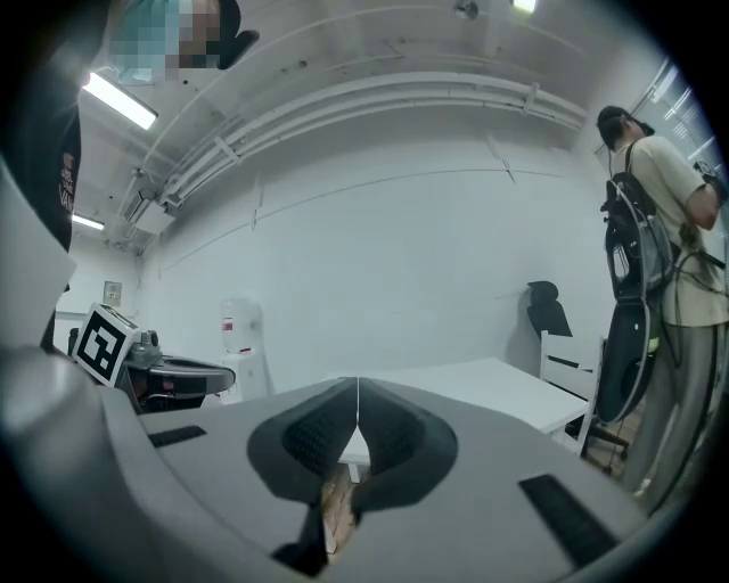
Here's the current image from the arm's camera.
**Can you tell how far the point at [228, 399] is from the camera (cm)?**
Roughly 102 cm from the viewpoint.

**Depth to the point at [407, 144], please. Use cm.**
The camera is 129 cm from the point at [407, 144].

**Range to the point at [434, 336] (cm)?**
That's 106 cm.

